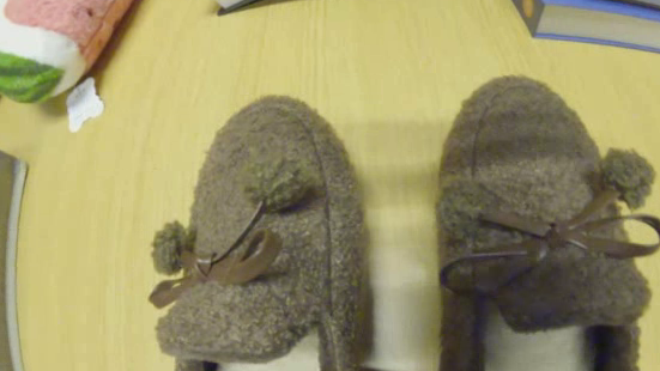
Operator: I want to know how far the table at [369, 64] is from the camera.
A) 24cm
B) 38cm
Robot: A) 24cm
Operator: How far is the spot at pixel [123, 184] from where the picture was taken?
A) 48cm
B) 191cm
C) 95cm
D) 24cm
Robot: D) 24cm
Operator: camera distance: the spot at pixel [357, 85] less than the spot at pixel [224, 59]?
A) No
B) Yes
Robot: B) Yes
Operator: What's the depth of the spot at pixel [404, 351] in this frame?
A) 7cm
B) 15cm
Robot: B) 15cm
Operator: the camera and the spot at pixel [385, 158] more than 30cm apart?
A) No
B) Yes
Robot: A) No
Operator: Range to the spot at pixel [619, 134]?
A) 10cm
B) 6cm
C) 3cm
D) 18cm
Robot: D) 18cm
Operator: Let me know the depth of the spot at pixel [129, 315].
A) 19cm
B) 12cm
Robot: A) 19cm
